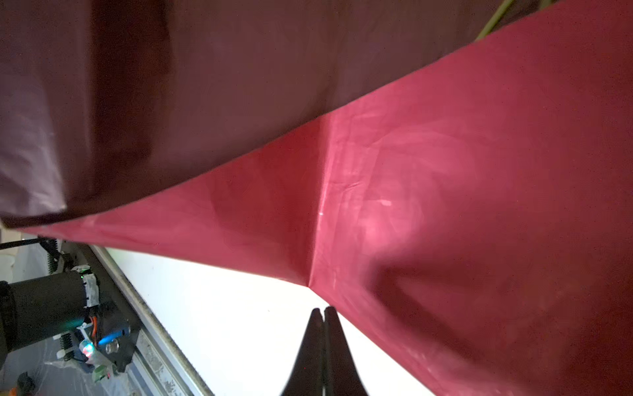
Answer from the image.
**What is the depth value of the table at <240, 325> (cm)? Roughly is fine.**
around 18cm

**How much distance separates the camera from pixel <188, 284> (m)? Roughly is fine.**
around 0.21m

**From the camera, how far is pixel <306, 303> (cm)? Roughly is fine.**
around 15cm

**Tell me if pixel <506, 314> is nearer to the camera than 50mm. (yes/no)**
no

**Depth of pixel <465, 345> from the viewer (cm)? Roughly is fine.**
around 11cm

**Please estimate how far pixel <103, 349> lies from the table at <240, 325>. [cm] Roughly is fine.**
around 21cm

